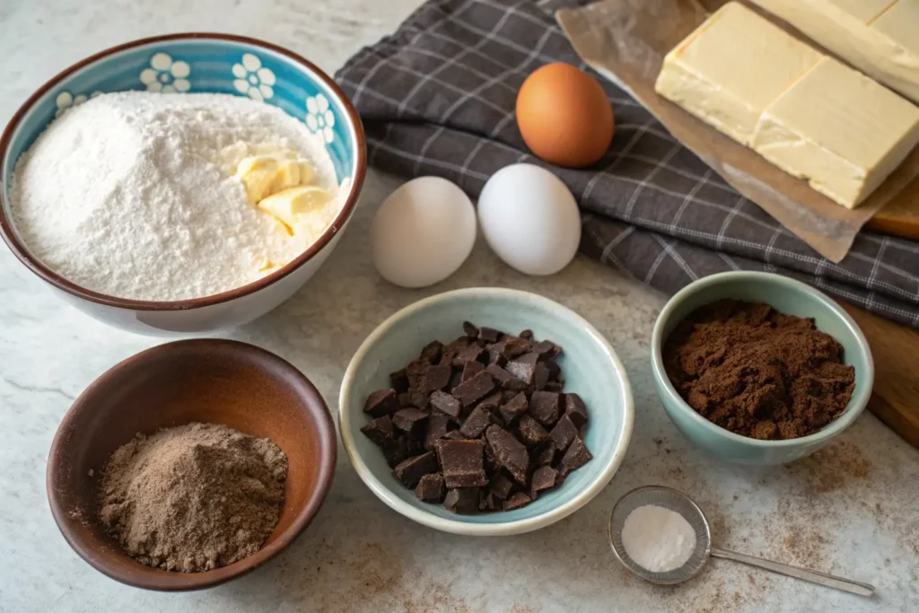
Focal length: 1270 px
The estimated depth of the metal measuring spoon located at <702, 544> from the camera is 0.574 metres.
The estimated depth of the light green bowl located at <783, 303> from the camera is 0.624 metres.
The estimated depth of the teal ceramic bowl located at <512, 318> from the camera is 0.629 metres.
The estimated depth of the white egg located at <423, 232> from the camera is 0.640 metres.
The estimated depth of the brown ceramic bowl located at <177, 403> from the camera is 0.595 metres.
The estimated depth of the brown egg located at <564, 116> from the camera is 0.663 metres.
